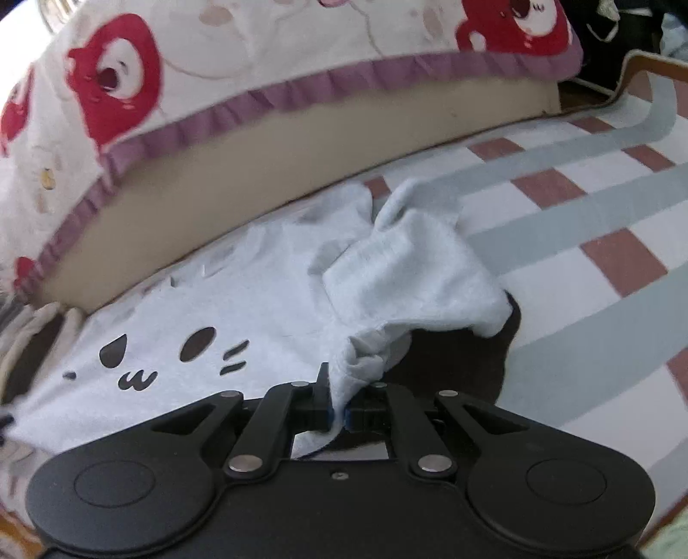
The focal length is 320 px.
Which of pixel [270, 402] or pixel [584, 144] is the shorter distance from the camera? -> Pixel [270, 402], I think.
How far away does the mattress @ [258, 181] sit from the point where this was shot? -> Approximately 17.5 inches.
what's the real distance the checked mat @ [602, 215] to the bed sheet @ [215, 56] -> Looks like 18.5 inches.
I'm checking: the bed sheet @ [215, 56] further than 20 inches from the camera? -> no
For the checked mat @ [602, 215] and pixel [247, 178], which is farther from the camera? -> Pixel [247, 178] sits farther back.
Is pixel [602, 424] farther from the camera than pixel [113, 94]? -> no
